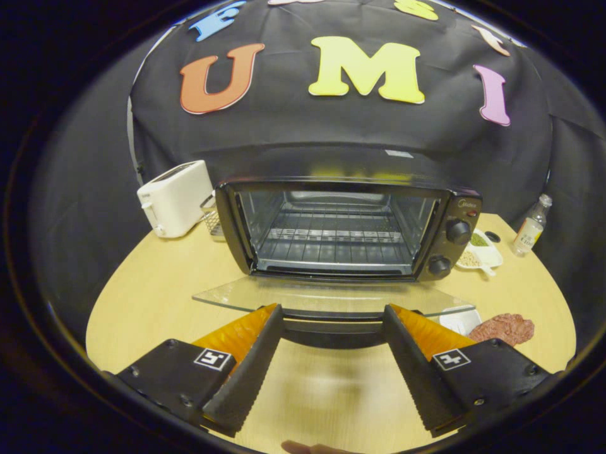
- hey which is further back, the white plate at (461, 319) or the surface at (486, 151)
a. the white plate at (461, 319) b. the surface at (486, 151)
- b.
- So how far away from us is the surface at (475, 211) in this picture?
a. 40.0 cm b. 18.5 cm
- b.
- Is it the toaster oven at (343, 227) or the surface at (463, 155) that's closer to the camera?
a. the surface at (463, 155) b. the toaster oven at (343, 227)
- b.
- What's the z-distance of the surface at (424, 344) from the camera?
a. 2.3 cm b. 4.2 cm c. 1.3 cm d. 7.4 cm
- d.
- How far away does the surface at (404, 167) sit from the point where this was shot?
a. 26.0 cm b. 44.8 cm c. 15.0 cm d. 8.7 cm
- a.
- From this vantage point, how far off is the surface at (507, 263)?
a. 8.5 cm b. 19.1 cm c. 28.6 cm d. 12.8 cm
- c.
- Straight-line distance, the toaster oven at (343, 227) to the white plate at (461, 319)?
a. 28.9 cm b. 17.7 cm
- a.
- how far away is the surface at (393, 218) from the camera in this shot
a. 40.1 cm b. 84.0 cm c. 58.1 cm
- a.
